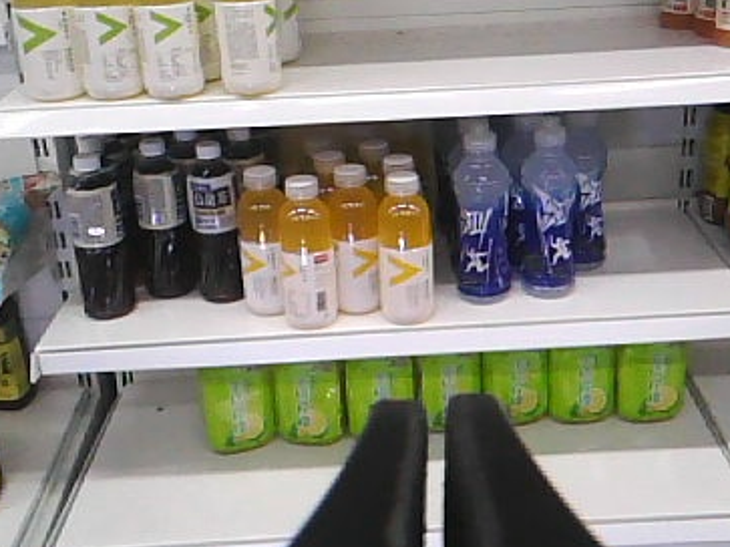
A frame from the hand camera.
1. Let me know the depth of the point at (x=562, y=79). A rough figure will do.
The z-distance from the camera to the point at (x=562, y=79) is 1.10 m.
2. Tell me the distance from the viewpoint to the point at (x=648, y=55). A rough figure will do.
The depth of the point at (x=648, y=55) is 1.18 m.
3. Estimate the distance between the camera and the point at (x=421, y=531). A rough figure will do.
Relative to the camera, the point at (x=421, y=531) sits at a depth of 0.09 m.
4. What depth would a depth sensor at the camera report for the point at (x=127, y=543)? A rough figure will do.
From the lens, the point at (x=127, y=543) is about 1.31 m away.
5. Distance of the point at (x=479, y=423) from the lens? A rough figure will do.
The distance from the camera to the point at (x=479, y=423) is 0.11 m.
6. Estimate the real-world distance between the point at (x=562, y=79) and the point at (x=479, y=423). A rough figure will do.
The real-world distance between the point at (x=562, y=79) and the point at (x=479, y=423) is approximately 1.04 m.
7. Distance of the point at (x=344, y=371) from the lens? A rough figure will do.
The distance from the camera to the point at (x=344, y=371) is 1.27 m.
